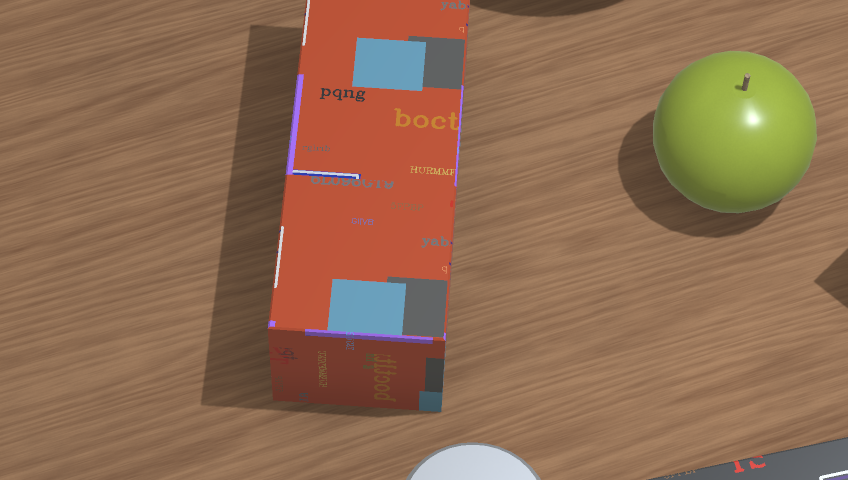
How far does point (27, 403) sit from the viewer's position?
103.4cm

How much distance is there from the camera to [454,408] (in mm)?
1037

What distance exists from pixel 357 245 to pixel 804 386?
0.690 feet

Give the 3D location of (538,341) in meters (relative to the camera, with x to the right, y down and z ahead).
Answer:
(0.051, 0.045, 1.056)

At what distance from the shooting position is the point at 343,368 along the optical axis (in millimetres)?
1007

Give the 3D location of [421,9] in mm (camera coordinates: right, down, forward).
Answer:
(-1, -104, 1070)

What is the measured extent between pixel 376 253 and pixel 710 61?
0.18 meters

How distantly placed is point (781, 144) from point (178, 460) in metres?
0.30

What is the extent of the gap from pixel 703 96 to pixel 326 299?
0.642ft

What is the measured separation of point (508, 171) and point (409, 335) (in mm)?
148

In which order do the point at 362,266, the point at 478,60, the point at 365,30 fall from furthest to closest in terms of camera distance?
the point at 478,60 > the point at 365,30 > the point at 362,266

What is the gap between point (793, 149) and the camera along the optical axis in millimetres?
1048

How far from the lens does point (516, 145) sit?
3.644 ft

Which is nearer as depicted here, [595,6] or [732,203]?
[732,203]

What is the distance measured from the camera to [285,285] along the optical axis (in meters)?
0.99

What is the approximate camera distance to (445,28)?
1.06 m

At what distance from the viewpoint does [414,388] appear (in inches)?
40.10

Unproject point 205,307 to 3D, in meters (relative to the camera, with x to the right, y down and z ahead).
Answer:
(-0.098, 0.030, 1.061)

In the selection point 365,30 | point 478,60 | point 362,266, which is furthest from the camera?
point 478,60

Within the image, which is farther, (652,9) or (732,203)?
(652,9)

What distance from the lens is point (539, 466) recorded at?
1023mm
